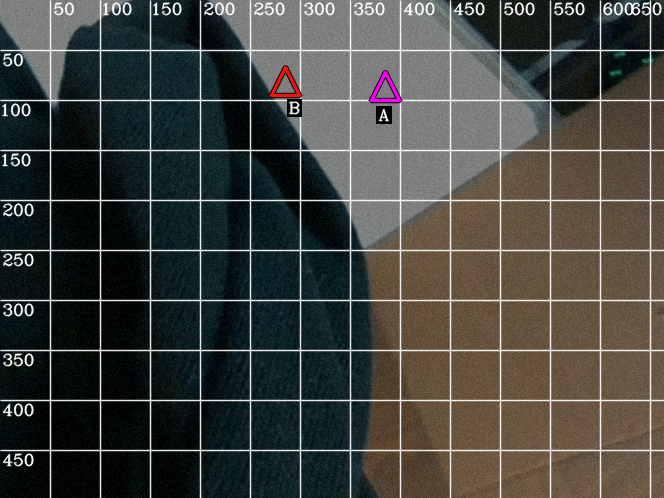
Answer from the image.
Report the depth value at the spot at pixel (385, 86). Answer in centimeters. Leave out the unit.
69.1
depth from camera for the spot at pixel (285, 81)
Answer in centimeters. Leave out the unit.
61.3
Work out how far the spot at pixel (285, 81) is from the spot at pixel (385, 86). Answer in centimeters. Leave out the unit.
13.6
